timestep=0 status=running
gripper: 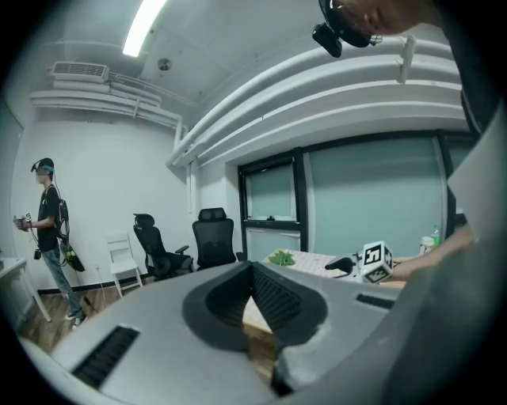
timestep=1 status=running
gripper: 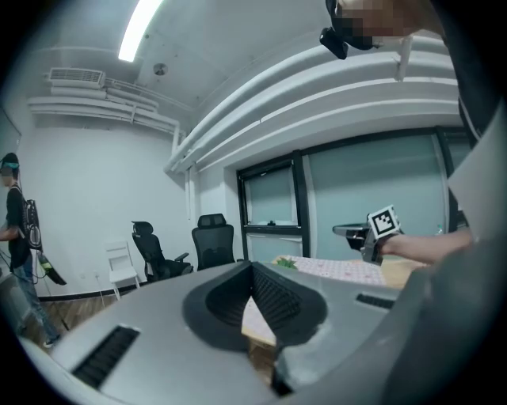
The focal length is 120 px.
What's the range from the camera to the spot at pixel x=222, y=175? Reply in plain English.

5.3 ft.

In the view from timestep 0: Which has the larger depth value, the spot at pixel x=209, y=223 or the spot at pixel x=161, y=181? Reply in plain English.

The farther one is the spot at pixel x=161, y=181.

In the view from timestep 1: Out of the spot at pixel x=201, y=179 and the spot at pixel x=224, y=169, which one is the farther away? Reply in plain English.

That's the spot at pixel x=201, y=179.

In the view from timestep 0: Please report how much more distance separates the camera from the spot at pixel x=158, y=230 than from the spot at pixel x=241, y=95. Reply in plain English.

Estimated 1.2 ft.

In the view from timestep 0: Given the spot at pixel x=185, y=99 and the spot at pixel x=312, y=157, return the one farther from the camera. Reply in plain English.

The spot at pixel x=185, y=99 is deeper.

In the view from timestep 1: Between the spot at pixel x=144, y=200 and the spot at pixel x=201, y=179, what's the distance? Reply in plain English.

Best guess: 3.4 ft.

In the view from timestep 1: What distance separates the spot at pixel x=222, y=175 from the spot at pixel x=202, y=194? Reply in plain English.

Roughly 2.0 ft.

